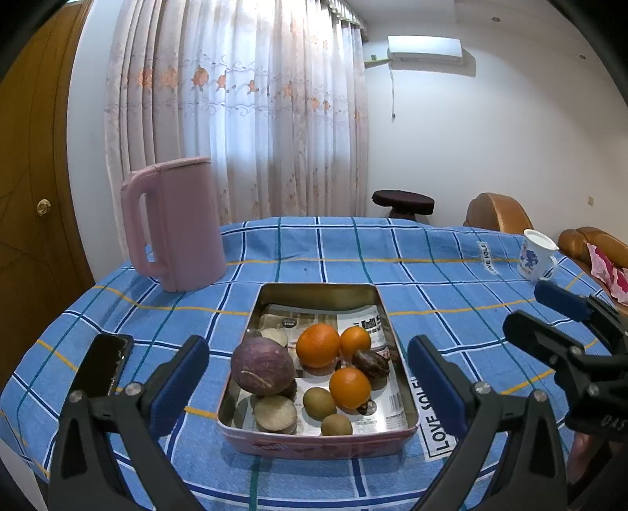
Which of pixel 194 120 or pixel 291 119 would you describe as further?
pixel 291 119

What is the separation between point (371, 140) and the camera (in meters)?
2.320

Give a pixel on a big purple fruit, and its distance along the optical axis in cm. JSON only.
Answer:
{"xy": [261, 366], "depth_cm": 15.9}

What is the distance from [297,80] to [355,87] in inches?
40.22

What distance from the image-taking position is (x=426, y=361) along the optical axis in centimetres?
8.7

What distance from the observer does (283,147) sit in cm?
133.5

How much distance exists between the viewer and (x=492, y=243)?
449 millimetres

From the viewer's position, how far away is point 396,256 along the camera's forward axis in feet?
1.484

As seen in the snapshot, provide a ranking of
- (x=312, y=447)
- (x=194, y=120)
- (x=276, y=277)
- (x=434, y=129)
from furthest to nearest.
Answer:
(x=434, y=129) → (x=194, y=120) → (x=276, y=277) → (x=312, y=447)

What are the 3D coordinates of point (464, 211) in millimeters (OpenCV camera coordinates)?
(1694, -614, 2127)

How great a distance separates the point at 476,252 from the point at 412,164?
2.228m

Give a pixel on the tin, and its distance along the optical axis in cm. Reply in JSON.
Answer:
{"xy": [386, 331], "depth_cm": 24.4}

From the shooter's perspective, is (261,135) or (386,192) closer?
(261,135)

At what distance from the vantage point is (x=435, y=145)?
2.022 m

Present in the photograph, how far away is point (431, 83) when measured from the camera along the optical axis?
5.604 feet

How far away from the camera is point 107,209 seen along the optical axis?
64.2 cm

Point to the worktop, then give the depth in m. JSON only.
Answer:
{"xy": [451, 283], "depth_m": 0.379}

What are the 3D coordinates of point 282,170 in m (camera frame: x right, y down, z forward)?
(-0.155, -0.601, 1.383)

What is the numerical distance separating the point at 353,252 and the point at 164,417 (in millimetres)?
432

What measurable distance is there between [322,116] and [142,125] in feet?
4.456
